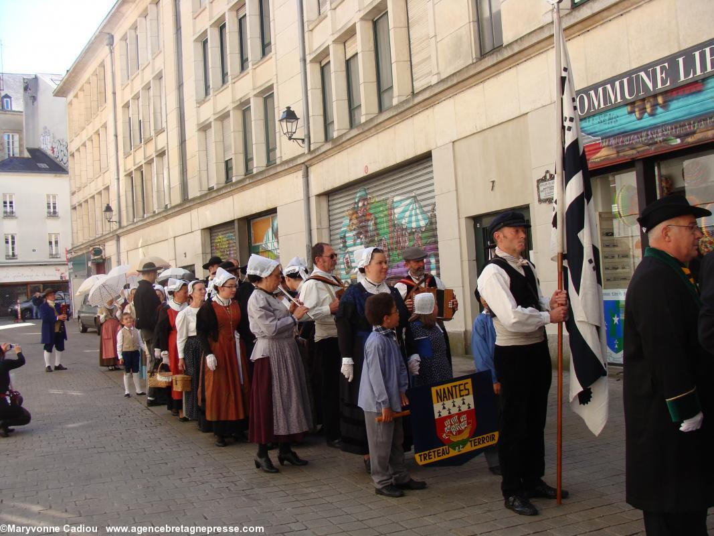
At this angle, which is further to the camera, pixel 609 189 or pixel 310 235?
pixel 310 235

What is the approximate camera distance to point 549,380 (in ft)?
16.4

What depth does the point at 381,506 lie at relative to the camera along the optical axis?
5.17 m

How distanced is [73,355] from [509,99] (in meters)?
14.7

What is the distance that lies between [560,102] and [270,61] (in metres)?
17.0

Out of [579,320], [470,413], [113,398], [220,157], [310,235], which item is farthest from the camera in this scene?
[220,157]

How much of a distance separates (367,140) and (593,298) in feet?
38.6

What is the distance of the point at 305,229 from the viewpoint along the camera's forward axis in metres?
19.0

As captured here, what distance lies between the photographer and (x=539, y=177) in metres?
11.0

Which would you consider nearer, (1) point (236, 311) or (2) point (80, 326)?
(1) point (236, 311)

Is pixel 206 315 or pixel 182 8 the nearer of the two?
pixel 206 315

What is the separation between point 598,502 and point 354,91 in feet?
45.4

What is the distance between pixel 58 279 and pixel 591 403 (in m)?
63.3

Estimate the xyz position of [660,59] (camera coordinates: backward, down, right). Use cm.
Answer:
(-901, -273, 397)

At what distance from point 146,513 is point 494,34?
10316 millimetres

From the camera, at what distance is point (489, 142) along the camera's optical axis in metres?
12.2

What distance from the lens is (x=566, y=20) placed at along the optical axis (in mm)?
10234

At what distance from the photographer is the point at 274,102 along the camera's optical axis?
808 inches

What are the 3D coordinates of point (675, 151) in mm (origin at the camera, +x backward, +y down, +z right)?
(-9062, -1538, 4195)

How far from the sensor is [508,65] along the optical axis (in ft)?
37.8

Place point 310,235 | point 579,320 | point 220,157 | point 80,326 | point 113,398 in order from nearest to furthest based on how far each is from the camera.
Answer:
point 579,320, point 113,398, point 310,235, point 220,157, point 80,326

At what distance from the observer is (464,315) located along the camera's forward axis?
42.7 feet

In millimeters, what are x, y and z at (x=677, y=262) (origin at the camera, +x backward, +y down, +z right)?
(-3506, -29, 1633)
